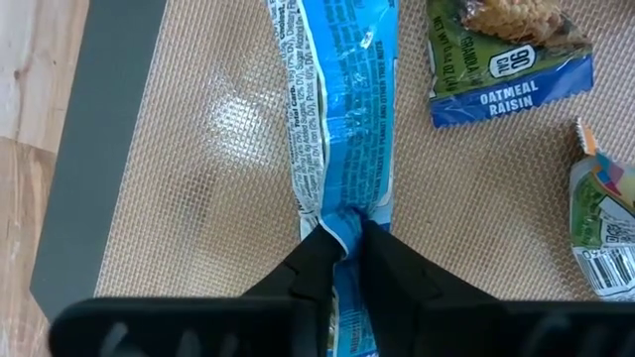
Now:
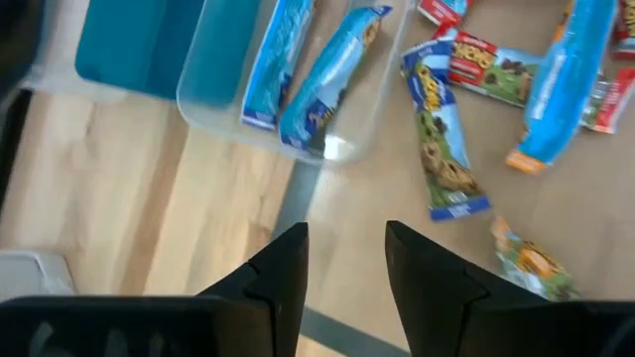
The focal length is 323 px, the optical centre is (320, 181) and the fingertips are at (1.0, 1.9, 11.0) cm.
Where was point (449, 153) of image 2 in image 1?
out of view
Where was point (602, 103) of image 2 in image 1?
out of view
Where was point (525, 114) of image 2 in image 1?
out of view
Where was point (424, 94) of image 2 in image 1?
out of view
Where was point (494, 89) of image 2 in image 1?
out of view
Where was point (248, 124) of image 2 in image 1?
out of view
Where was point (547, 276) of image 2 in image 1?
out of view
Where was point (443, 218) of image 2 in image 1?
[458, 120]
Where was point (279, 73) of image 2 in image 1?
out of view
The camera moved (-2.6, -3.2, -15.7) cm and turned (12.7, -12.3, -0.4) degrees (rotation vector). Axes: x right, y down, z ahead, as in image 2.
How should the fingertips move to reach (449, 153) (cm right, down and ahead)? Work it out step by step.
Same point in image 1: out of view, so can't triangulate
Estimated depth ≈ 24.5 cm
Right of the camera = (x - centre x) · depth / focal length = (449 - 320) · 24.5 / 323 = 9.8 cm
Down from the camera = (y - centre y) · depth / focal length = (153 - 181) · 24.5 / 323 = -2.1 cm
Offset = (right, down, depth) - fingertips = (9.8, -2.1, 24.5) - (1.0, 1.9, 11.0) = (8.8, -4.0, 13.5) cm
Between the fingers? no
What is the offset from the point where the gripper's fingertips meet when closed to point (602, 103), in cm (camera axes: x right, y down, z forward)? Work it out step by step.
Same point in image 1: out of view, so can't triangulate
Estimated depth ≈ 21.9 cm
Right of the camera ≈ 19.5 cm
Down from the camera ≈ -5.4 cm
Offset = (right, down, depth) - fingertips = (19.5, -5.4, 21.9) - (1.0, 1.9, 11.0) = (18.5, -7.3, 10.9) cm
Between the fingers? no
